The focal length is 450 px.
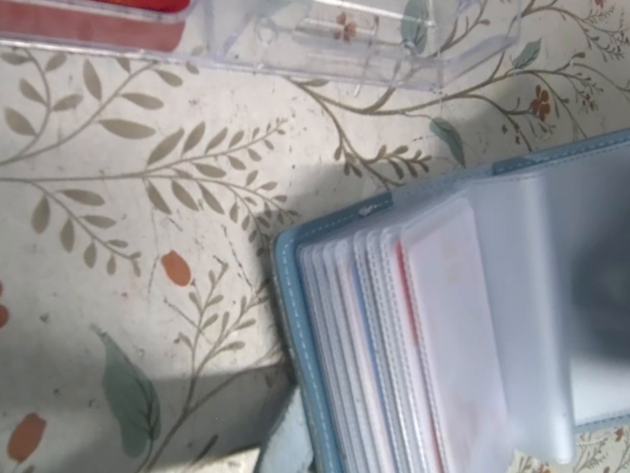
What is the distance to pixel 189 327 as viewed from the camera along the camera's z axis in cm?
11.5

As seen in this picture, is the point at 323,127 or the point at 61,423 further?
the point at 323,127

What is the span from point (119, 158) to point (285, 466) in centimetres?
9.0

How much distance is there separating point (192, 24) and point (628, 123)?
0.917ft

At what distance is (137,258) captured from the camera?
107 mm

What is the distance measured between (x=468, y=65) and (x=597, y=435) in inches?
7.78

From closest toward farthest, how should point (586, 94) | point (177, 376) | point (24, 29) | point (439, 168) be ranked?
point (24, 29), point (177, 376), point (439, 168), point (586, 94)

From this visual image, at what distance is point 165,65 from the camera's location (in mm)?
114

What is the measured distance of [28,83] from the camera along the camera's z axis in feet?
0.30

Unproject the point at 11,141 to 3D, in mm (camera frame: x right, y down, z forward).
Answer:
(-67, -19, 90)

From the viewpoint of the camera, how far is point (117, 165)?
0.344 ft

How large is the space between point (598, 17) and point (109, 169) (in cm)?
28.1

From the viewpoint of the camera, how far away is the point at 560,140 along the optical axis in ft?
0.81

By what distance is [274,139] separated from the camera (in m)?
0.14

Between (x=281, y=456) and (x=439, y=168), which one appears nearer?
(x=281, y=456)

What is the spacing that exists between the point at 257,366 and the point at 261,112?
6.9cm

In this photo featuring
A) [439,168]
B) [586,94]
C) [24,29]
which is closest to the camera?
[24,29]

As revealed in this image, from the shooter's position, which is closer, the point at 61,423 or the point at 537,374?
the point at 61,423

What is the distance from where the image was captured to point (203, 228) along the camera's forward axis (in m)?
0.12

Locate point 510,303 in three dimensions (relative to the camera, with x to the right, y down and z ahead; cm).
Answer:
(6.4, 2.2, 16.3)

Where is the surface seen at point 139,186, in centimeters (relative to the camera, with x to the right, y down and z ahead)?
(-4.4, -1.2, 10.8)

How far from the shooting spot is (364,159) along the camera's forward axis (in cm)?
15.9
